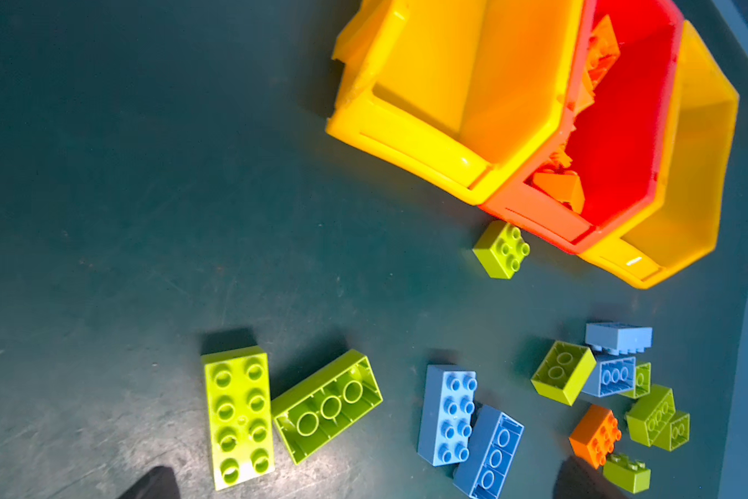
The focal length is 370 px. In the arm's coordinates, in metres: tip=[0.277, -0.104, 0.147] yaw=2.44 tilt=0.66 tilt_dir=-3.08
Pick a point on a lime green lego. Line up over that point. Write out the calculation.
Lime green lego: pixel (314, 411)
Where the gripper would land: (249, 354)
Offset right in the image ≈ 0.038 m
Offset up in the image ≈ -0.037 m
Image right, in the arm's axes = (cos(yaw), sin(yaw)) = (cos(2.44), sin(2.44)) = (-0.764, 0.645)
Image up, in the arm's axes = (-sin(yaw), cos(yaw)) = (-0.645, -0.764)
Move = offset right · image right + offset up · image up = 0.038 · (-0.764, 0.645) + (-0.037) · (-0.645, -0.764) = (-0.005, 0.053) m
Goal = tip + move = (0.277, -0.104) + (-0.005, 0.053) = (0.272, -0.051) m
Distance to move = √((-0.005)² + 0.053²) = 0.053 m
Already lined up (within 0.02 m)? 0.053 ≥ 0.02, so no
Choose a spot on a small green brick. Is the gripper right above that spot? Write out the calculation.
Small green brick: pixel (562, 375)
Where the gripper would land: (249, 354)
Offset right in the image ≈ 0.266 m
Offset up in the image ≈ -0.053 m
Image right, in the arm's axes = (cos(yaw), sin(yaw)) = (cos(2.44), sin(2.44)) = (-0.764, 0.645)
Image up, in the arm's axes = (-sin(yaw), cos(yaw)) = (-0.645, -0.764)
Move = offset right · image right + offset up · image up = 0.266 · (-0.764, 0.645) + (-0.053) · (-0.645, -0.764) = (-0.169, 0.212) m
Goal = tip + move = (0.277, -0.104) + (-0.169, 0.212) = (0.108, 0.108) m
Distance to move = √((-0.169)² + 0.212²) = 0.271 m
Lined up (within 0.02 m)? 0.271 ≥ 0.02, so no
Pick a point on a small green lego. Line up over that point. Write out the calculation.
Small green lego: pixel (503, 250)
Where the gripper would land: (249, 354)
Offset right in the image ≈ 0.190 m
Offset up in the image ≈ 0.049 m
Image right, in the arm's axes = (cos(yaw), sin(yaw)) = (cos(2.44), sin(2.44)) = (-0.764, 0.645)
Image up, in the arm's axes = (-sin(yaw), cos(yaw)) = (-0.645, -0.764)
Move = offset right · image right + offset up · image up = 0.190 · (-0.764, 0.645) + 0.049 · (-0.645, -0.764) = (-0.177, 0.085) m
Goal = tip + move = (0.277, -0.104) + (-0.177, 0.085) = (0.100, -0.019) m
Distance to move = √((-0.177)² + 0.085²) = 0.196 m
Already lined up (within 0.02 m)? 0.196 ≥ 0.02, so no
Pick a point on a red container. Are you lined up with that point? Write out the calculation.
Red container: pixel (614, 137)
Where the gripper would land: (249, 354)
Offset right in the image ≈ 0.275 m
Offset up in the image ≈ 0.133 m
Image right, in the arm's axes = (cos(yaw), sin(yaw)) = (cos(2.44), sin(2.44)) = (-0.764, 0.645)
Image up, in the arm's axes = (-sin(yaw), cos(yaw)) = (-0.645, -0.764)
Move = offset right · image right + offset up · image up = 0.275 · (-0.764, 0.645) + 0.133 · (-0.645, -0.764) = (-0.296, 0.076) m
Goal = tip + move = (0.277, -0.104) + (-0.296, 0.076) = (-0.019, -0.028) m
Distance to move = √((-0.296)² + 0.076²) = 0.306 m
Lined up (within 0.02 m)? 0.306 ≥ 0.02, so no
